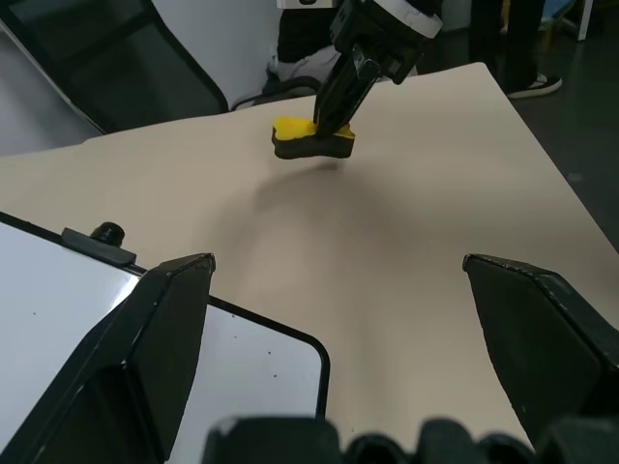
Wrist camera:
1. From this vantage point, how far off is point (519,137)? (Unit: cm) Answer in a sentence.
The photo places point (519,137) at a depth of 35.6cm.
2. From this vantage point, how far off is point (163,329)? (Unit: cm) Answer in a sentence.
The photo places point (163,329) at a depth of 6.9cm.
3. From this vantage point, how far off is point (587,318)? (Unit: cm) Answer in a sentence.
The photo places point (587,318) at a depth of 6.5cm.
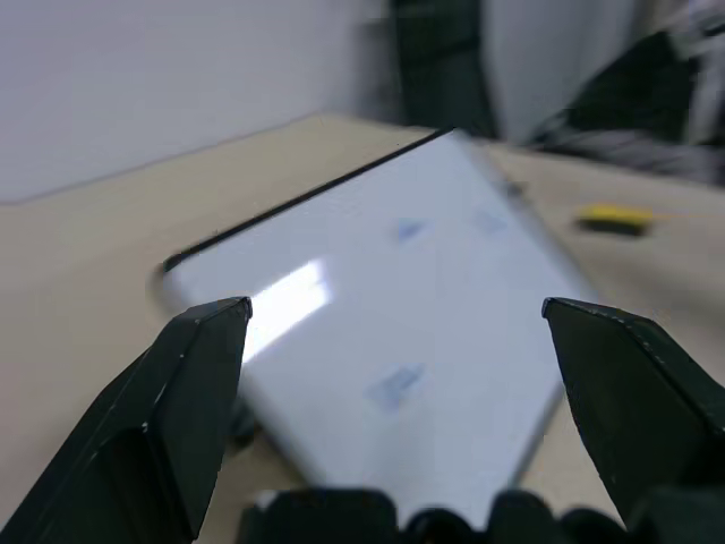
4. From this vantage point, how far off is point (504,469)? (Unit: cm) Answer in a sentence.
The photo places point (504,469) at a depth of 24.6cm.
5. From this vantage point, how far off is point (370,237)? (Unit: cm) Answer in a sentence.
The photo places point (370,237) at a depth of 27.7cm.
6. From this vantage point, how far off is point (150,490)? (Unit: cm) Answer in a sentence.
The photo places point (150,490) at a depth of 6.3cm.
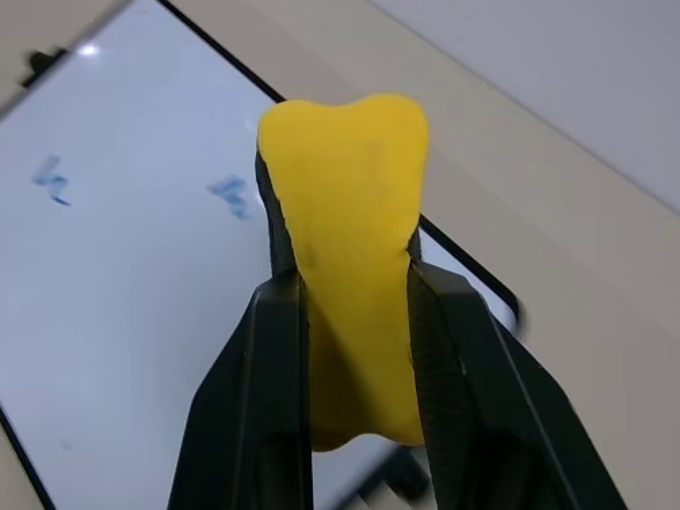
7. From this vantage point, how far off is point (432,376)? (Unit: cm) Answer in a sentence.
The photo places point (432,376) at a depth of 8.1cm.
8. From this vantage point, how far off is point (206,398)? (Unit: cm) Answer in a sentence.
The photo places point (206,398) at a depth of 6.8cm.
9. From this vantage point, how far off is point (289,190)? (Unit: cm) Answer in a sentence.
The photo places point (289,190) at a depth of 10.4cm.
